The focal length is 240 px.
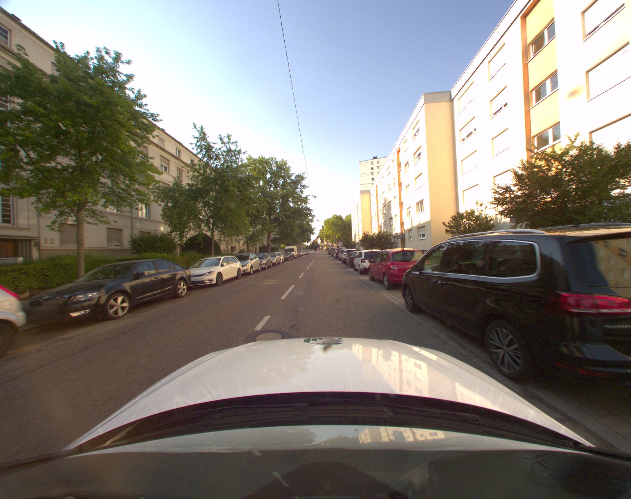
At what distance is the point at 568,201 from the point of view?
7.91 meters

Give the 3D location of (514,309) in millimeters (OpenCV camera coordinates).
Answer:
(2156, 668, 2613)

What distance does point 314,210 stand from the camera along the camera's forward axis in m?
47.5

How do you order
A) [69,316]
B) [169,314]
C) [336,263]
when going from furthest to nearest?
[336,263] > [169,314] > [69,316]

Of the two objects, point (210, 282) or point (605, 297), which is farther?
point (210, 282)

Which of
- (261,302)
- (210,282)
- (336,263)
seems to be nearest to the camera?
(261,302)

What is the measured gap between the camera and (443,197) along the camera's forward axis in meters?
22.7

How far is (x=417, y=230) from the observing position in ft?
87.2

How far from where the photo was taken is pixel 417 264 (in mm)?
5335

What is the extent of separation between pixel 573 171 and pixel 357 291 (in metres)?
8.20

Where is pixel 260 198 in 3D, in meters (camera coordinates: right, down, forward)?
(-5.70, -4.65, 22.67)

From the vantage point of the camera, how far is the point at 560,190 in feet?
25.0

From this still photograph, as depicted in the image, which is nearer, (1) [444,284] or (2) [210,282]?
(1) [444,284]

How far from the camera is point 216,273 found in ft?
36.9

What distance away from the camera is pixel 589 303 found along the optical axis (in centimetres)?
208

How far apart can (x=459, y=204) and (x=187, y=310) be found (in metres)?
23.7

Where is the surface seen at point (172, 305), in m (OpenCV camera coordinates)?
(-4.85, 1.85, 7.77)

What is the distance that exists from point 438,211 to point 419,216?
10.4ft

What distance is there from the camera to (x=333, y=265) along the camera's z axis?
23.6 m

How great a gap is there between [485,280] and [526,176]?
8010mm

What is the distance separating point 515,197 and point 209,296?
471 inches

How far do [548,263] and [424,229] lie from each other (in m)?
24.4

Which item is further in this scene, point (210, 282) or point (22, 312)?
point (210, 282)
